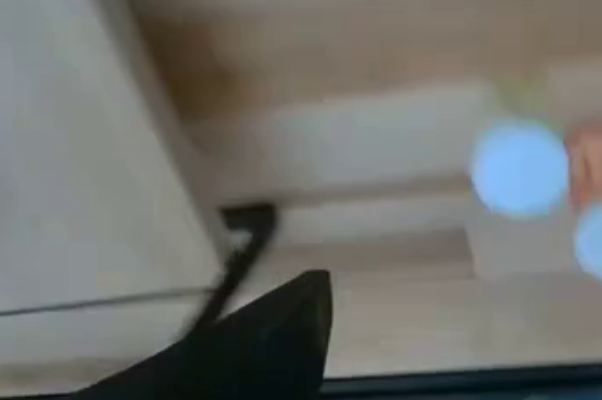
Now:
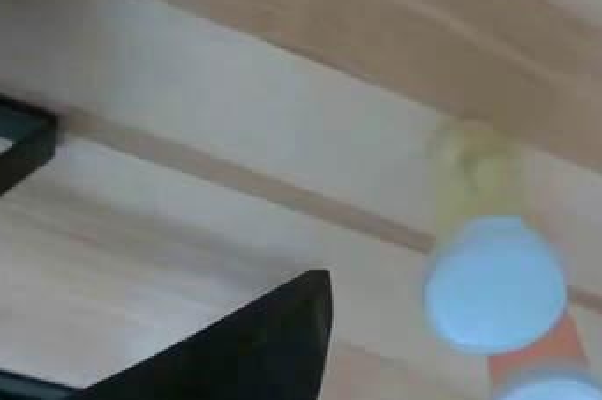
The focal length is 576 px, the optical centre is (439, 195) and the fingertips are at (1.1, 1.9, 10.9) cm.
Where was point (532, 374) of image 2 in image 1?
[589, 211]
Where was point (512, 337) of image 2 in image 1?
[553, 191]
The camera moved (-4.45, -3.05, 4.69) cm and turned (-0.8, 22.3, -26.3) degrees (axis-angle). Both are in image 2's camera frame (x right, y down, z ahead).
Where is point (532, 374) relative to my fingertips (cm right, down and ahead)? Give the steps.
Same point in image 1: (589, 211)
Lens distortion: small
Without the rotation = (589, 211) rotated by (0.8, -22.3, 26.3) degrees = (348, 216)
Shift in x = 348 − 532 = -184 px
Pixels from centre = 348 − 439 = -91 px
Depth = (focal length × move right − pixels from centre × move ahead) / shift = (576 × (-4.45) − (-91) × 4.69) / (-184) = (-2563.2 − (-426.79)) / (-184) = -2136.41 / (-184) = 11.6 cm
Right of the camera = (x − centre x) × depth / focal length = (532 − 439) × 11.6 / 576 = 1.9 cm
Down from the camera = (y − centre y) × depth / focal length = (374 − 195) × 11.6 / 576 = 3.6 cm
Offset = (right, down, depth) − fingertips = (1.9, 3.6, 11.6) − (1.1, 1.9, 10.9) = (0.8, 1.7, 0.7) cm
Would the fingertips close on that exact spot? no
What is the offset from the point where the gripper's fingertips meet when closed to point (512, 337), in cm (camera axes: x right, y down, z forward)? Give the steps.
Same point in image 1: (553, 191)
Lens distortion: small
Without the rotation = (553, 191) rotated by (0.8, -22.3, 26.3) degrees = (326, 183)
Shift in x = 326 − 512 = -186 px
Pixels from centre = 326 − 439 = -113 px
Depth = (focal length × move right − pixels from centre × move ahead) / shift = (576 × (-4.45) − (-113) × 4.69) / (-186) = (-2563.2 − (-529.97)) / (-186) = -2033.23 / (-186) = 10.9 cm
Right of the camera = (x − centre x) × depth / focal length = (512 − 439) × 10.9 / 576 = 1.4 cm
Down from the camera = (y − centre y) × depth / focal length = (337 − 195) × 10.9 / 576 = 2.7 cm
Offset = (right, down, depth) − fingertips = (1.4, 2.7, 10.9) − (1.1, 1.9, 10.9) = (0.3, 0.8, 0.0) cm
Would the fingertips close on that exact spot? yes
